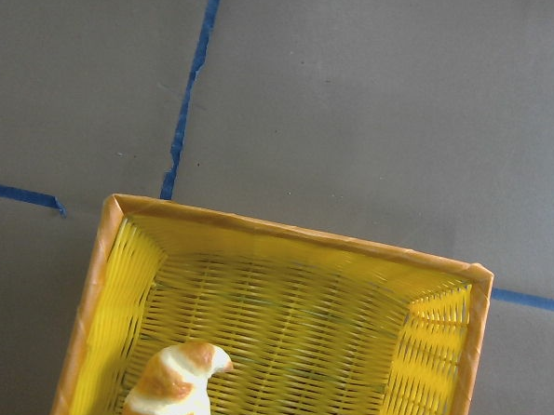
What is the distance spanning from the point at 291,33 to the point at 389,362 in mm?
299

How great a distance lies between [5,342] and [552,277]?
0.475m

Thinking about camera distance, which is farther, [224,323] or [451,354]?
[224,323]

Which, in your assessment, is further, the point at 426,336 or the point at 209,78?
the point at 209,78

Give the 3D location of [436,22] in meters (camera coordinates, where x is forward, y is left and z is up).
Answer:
(0.392, -0.147, 0.170)

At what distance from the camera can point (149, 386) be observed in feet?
1.024

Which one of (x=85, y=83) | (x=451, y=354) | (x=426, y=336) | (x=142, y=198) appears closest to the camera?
(x=142, y=198)

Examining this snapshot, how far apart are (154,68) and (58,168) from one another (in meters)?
0.119

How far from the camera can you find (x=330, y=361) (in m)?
0.360

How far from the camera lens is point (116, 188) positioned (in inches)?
14.52

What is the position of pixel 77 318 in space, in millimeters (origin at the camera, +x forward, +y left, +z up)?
(290, 133, -74)

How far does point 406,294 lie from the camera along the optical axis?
0.361m

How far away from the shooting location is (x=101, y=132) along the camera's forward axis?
0.371 metres

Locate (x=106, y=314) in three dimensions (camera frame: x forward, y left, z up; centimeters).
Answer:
(30.8, 12.1, -7.6)

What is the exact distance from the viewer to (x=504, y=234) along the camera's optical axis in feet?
1.263

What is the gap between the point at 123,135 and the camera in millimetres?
372

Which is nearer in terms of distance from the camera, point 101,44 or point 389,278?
point 389,278

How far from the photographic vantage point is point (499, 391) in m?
0.377

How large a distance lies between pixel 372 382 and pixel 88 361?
0.223 metres

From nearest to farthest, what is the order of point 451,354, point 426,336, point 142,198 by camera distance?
1. point 142,198
2. point 451,354
3. point 426,336

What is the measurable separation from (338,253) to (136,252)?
0.151 meters

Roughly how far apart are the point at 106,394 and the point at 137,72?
26.4 centimetres

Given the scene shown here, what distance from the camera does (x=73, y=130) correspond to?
370 mm
